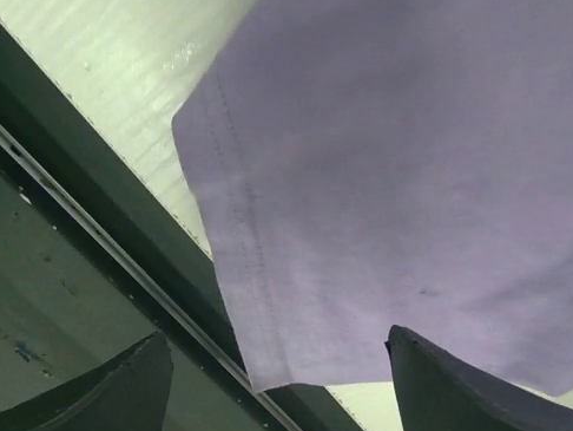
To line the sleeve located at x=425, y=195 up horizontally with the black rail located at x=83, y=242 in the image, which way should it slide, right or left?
Left
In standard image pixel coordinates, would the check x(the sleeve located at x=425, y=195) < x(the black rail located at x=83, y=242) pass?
No
